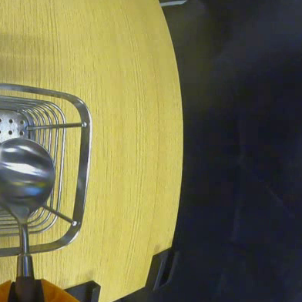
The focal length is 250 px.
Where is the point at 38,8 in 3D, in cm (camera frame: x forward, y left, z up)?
(23.3, 10.2, 19.6)

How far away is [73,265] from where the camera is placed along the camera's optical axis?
27.6cm

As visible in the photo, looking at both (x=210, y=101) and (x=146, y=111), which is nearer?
(x=146, y=111)

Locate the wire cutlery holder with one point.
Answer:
(79, 161)

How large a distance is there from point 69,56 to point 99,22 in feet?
0.29

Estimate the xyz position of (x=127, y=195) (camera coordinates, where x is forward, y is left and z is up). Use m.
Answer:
(0.337, 0.031, -0.069)

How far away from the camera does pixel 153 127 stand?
37.0 centimetres

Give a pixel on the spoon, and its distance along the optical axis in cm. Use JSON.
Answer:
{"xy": [22, 179], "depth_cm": 12.4}

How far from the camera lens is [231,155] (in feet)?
2.45

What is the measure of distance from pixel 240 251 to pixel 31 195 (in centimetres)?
84.7

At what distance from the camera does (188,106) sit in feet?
2.57

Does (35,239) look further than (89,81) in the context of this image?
No

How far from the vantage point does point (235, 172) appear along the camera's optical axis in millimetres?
751

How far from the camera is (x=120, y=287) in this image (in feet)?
1.18

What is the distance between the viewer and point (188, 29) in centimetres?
67.4

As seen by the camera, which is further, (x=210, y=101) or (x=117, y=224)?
(x=210, y=101)

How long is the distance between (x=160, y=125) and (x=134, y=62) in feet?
0.36

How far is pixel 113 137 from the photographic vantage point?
311 millimetres

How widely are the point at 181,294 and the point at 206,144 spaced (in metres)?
0.77
